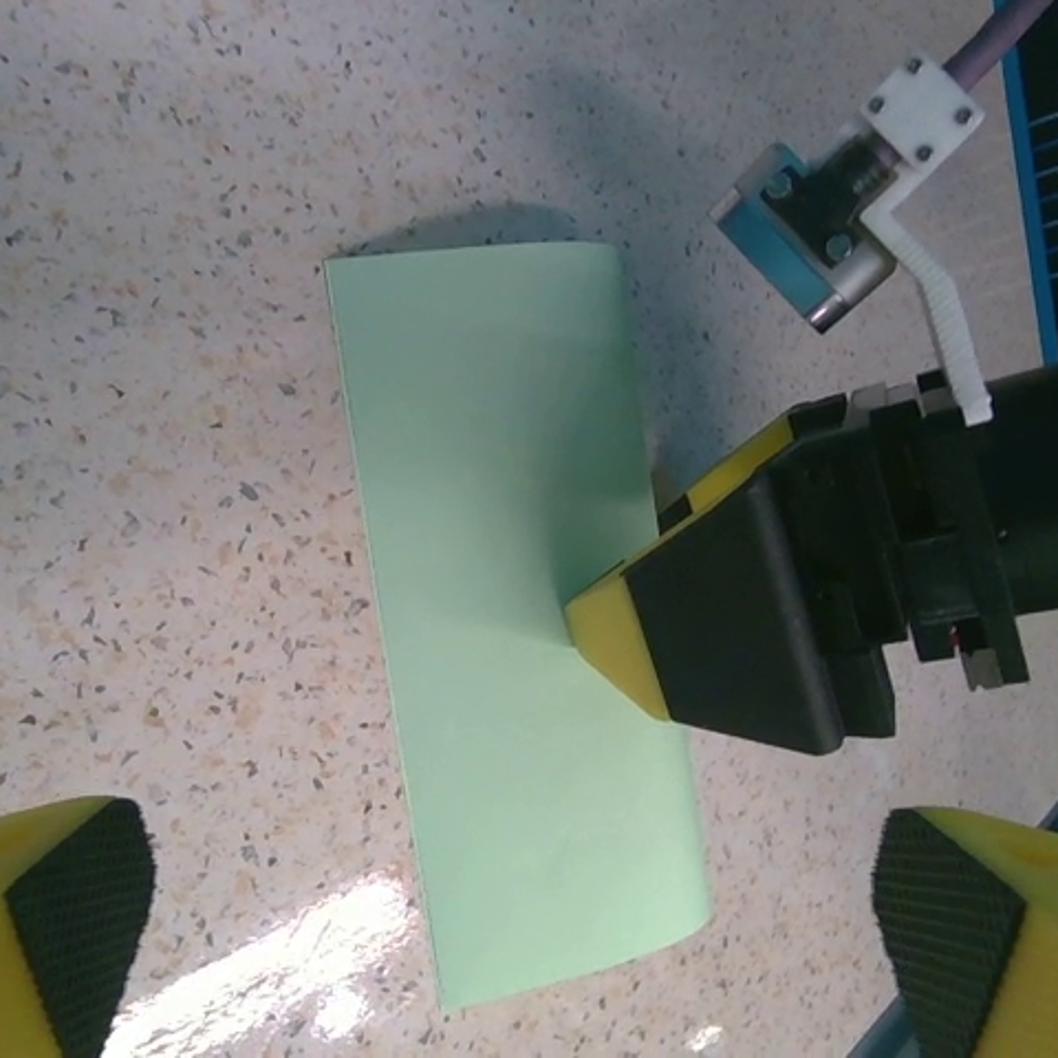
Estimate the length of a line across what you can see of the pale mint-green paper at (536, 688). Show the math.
True size: about 20.6 cm
Endpoints: (471, 249), (579, 973)
Size in the image = sqrt((579 - 471)^2 + (973 - 249)^2) = 732 px
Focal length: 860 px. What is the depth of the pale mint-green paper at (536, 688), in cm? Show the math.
Distance from the camera = focal length * true size / size in the image = 860 * 20.6 / 732 = 24.2 cm
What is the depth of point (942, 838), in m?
0.080
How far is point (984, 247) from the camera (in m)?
0.519
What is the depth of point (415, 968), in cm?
21.1
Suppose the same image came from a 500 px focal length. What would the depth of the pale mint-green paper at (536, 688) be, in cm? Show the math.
Distance from the camera = focal length * true size / size in the image = 500 * 20.6 / 732 = 14.1 cm
